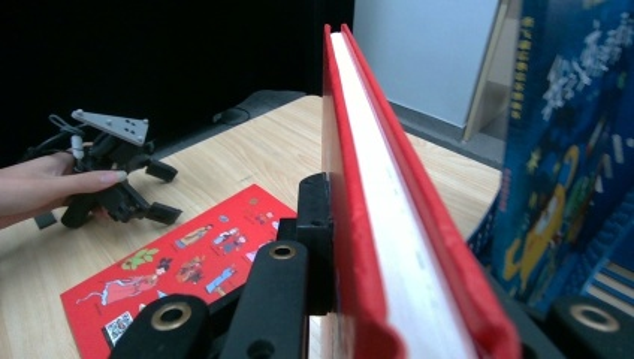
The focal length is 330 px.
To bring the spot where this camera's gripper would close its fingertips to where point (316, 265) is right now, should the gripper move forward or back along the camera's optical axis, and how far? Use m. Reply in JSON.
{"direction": "back", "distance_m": 0.021}

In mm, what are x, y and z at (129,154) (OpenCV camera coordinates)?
(-222, -30, 384)

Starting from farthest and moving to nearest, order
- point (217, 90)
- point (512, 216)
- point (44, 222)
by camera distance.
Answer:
point (217, 90), point (44, 222), point (512, 216)

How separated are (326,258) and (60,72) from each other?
140.9cm

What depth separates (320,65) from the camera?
1629 millimetres

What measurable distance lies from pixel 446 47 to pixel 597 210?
1.323m

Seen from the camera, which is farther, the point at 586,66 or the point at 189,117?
the point at 189,117

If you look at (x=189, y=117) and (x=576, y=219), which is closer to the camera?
(x=576, y=219)

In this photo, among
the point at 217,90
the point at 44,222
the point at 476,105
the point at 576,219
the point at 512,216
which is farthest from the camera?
the point at 217,90

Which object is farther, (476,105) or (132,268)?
(476,105)

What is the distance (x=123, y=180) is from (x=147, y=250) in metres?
0.087

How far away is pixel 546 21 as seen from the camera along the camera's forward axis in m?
0.147

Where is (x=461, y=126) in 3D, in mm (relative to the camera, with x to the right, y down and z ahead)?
(722, -267, 1596)

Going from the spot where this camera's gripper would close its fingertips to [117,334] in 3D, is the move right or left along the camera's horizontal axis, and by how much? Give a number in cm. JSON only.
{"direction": "left", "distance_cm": 18.7}

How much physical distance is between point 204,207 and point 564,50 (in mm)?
415

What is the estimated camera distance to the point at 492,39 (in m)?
1.320

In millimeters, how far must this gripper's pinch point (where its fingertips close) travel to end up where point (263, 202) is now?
316

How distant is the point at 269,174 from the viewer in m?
0.504

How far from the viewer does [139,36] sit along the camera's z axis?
1237 mm

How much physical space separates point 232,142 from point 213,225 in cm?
22.3

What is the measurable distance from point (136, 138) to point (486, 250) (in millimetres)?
411

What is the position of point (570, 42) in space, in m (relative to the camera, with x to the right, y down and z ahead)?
(0.138, -0.075, 0.174)

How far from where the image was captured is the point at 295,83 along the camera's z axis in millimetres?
1839

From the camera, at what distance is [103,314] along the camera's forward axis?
1.000 feet

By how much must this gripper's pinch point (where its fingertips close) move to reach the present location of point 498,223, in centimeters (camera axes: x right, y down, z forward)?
(10.4, 1.9, 8.7)

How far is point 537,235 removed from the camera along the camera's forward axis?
24.2cm

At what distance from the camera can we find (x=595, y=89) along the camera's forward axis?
0.232 meters
